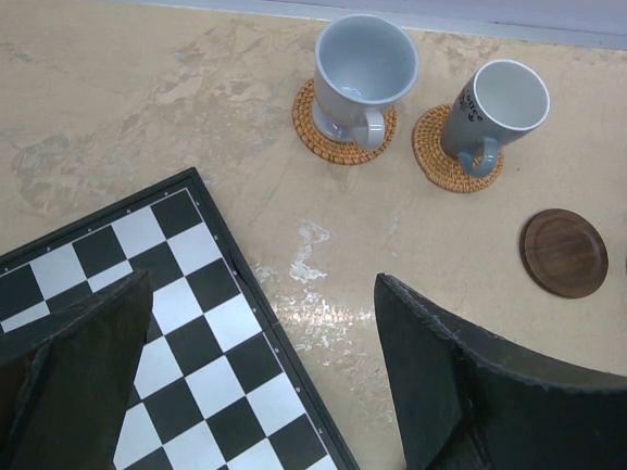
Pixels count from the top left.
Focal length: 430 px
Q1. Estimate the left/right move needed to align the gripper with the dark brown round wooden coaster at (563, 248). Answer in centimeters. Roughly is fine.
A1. Right: 28 centimeters

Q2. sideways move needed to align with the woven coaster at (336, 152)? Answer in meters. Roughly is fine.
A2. Right: 0.06 meters

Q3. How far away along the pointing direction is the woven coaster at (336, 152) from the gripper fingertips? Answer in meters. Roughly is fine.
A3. About 0.25 meters

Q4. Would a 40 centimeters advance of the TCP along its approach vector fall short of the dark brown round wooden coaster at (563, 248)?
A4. No

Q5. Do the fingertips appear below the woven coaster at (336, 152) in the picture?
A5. Yes

